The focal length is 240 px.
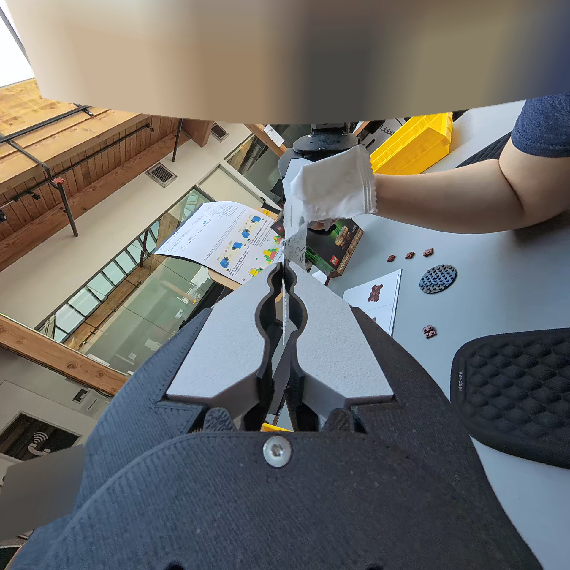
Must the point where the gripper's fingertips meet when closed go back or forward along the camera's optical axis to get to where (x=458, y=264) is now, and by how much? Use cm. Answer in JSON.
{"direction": "forward", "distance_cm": 26.7}

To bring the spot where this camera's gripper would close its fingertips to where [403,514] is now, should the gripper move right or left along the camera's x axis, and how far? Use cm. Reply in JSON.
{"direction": "right", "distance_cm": 2.1}

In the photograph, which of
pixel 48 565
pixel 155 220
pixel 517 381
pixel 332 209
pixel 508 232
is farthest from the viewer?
pixel 155 220

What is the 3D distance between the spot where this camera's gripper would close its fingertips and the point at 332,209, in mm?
48

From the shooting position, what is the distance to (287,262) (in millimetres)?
134

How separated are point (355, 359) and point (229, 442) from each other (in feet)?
0.14

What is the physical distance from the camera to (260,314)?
0.09m

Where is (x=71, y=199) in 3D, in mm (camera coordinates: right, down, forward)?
(-3305, -1328, 3695)

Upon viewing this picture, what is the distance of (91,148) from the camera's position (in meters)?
3.47

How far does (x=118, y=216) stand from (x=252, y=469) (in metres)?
5.00

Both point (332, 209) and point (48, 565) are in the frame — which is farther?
point (332, 209)

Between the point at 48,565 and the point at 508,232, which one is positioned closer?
the point at 48,565

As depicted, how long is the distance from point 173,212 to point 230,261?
15.291 feet

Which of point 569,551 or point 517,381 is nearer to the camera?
point 569,551

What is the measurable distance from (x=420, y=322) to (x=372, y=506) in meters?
0.43

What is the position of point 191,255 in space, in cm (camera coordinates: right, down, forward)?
(-27.8, -8.7, 71.0)

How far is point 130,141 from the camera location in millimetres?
4057

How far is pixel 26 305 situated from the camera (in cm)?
308.8

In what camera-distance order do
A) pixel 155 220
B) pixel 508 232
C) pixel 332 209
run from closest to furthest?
pixel 332 209, pixel 508 232, pixel 155 220

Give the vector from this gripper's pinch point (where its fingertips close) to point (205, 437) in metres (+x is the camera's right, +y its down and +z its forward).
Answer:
(-0.017, 0.048, -0.100)

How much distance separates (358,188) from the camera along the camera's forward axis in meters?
0.15

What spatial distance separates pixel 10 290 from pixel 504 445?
15.346 ft

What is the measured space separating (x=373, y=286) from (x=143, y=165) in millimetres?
5392

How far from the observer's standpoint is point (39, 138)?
2641 mm

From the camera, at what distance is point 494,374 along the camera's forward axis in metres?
0.27

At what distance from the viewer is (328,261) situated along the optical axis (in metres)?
0.74

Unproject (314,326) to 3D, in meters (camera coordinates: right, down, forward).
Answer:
(0.011, 0.015, 0.087)
